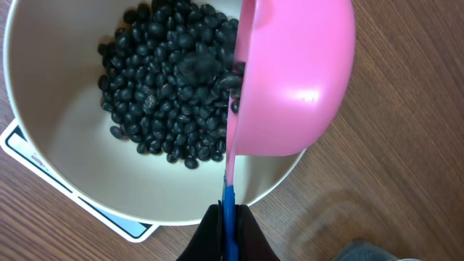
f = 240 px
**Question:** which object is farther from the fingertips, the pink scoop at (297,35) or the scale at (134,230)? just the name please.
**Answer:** The scale

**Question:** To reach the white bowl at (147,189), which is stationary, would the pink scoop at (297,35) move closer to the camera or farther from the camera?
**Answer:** Farther

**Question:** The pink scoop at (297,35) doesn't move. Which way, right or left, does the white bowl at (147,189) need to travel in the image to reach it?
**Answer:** Right

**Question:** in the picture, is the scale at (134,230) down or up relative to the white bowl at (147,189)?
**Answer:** Down

